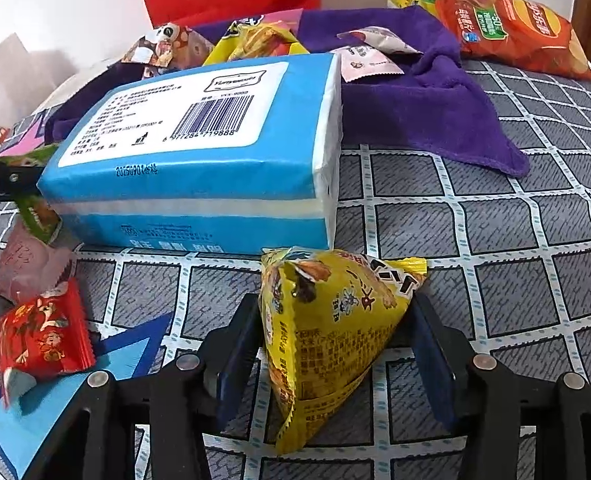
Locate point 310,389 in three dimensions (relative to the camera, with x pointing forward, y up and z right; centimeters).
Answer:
(7.8, -4.0, 0.3)

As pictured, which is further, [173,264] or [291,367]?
[173,264]

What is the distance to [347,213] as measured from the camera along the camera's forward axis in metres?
0.152

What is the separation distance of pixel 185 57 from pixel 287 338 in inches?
10.48

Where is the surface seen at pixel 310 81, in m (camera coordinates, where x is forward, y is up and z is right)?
(0.121, 0.066, 0.005)

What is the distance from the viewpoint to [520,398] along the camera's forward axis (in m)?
0.055

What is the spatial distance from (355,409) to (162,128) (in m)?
0.131

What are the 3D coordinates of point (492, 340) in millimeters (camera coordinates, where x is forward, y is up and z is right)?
(102, -41, 75)

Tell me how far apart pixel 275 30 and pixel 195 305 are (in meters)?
0.190

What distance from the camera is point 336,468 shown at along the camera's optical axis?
84 mm

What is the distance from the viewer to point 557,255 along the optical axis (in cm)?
11.4

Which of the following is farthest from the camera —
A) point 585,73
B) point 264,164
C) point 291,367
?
point 585,73

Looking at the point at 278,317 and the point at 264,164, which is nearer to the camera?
the point at 278,317

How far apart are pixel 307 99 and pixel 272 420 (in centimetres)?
11.9

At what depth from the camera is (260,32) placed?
0.193 meters

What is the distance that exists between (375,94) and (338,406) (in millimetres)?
151

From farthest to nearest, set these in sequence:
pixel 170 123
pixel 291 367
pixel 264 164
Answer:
pixel 170 123 → pixel 264 164 → pixel 291 367

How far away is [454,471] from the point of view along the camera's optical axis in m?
0.075

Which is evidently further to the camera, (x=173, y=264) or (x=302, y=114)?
(x=173, y=264)

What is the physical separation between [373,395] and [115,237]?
143 millimetres

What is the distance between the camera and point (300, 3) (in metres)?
0.305

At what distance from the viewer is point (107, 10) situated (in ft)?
1.281

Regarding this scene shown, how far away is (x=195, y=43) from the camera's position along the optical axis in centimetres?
24.9
